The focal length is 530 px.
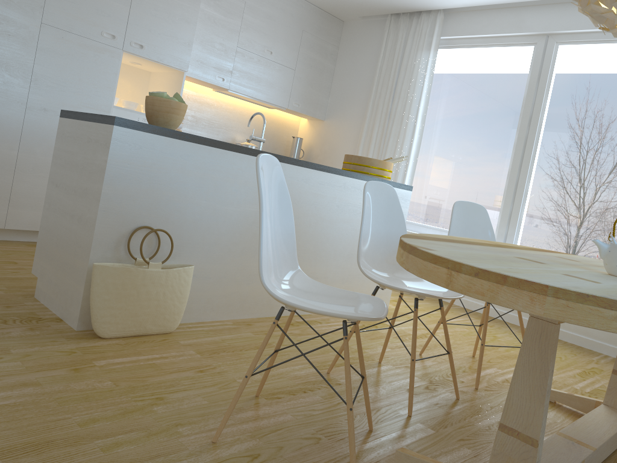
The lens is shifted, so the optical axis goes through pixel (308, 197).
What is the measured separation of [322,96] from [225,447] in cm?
484

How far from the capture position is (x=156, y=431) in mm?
1625

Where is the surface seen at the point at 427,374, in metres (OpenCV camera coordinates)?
(0.60, 0.89, 2.67)

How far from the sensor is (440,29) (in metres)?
5.20

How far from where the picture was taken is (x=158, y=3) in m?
4.26

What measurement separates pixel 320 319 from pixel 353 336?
304 millimetres

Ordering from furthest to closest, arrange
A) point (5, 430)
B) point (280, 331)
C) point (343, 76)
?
point (343, 76), point (280, 331), point (5, 430)

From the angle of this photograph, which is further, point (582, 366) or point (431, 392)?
point (582, 366)

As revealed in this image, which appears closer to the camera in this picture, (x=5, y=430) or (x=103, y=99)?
(x=5, y=430)

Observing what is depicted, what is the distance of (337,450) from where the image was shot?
1725mm

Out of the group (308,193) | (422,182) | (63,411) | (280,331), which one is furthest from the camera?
(422,182)

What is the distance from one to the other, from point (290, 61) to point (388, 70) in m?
1.03

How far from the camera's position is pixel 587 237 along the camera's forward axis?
4.22 m

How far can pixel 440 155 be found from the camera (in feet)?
17.0

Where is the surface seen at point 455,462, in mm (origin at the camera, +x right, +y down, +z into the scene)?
(499, 894, 1806)

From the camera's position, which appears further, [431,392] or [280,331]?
[280,331]

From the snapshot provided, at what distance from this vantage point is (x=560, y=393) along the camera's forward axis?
102 inches

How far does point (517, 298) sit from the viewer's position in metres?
1.10

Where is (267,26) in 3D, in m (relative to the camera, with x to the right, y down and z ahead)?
(-0.41, -1.71, 5.33)

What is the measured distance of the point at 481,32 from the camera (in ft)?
16.2

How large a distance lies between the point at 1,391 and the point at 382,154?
13.8 ft

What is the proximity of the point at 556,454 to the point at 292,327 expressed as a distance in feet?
5.10

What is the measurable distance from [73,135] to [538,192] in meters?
3.64
